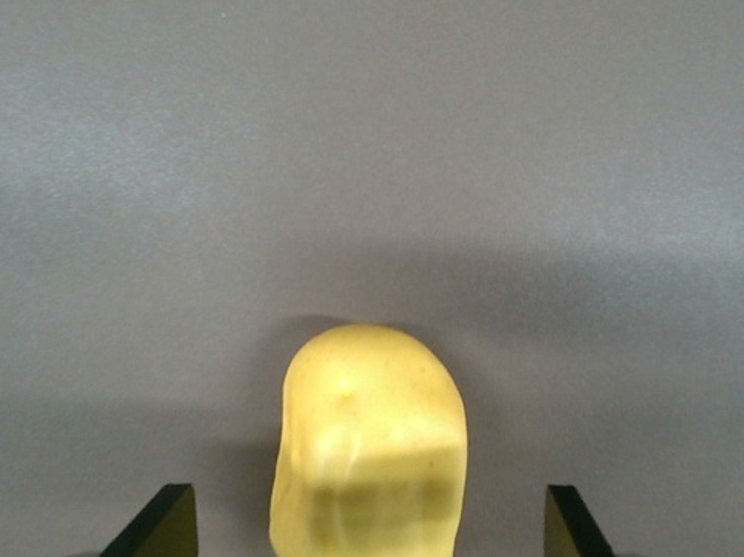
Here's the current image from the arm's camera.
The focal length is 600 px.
Question: What is the current distance between the fingertips and the potato @ x=368, y=496, in cm? Number only.
Answer: 1.5

